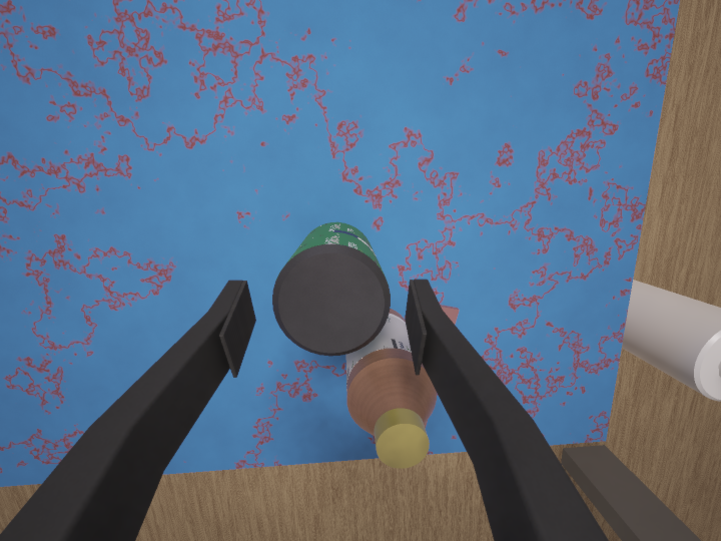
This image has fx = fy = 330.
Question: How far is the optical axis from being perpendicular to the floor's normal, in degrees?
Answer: 75

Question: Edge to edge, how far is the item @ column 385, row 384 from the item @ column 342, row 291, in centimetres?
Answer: 2

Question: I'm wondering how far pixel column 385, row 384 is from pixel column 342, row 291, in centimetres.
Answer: 7

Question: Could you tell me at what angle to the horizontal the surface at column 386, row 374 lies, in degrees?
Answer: 57

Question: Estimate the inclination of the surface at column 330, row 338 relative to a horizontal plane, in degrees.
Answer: 0

